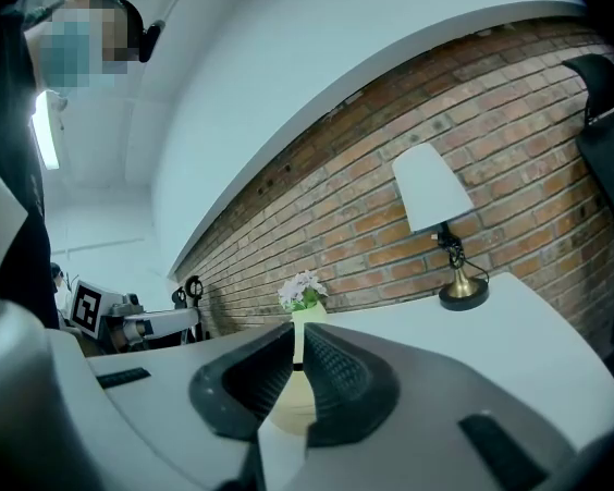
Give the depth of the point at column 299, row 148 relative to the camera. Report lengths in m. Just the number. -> 0.620
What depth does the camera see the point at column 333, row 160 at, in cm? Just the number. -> 55.5
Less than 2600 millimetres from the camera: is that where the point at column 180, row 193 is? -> Yep.
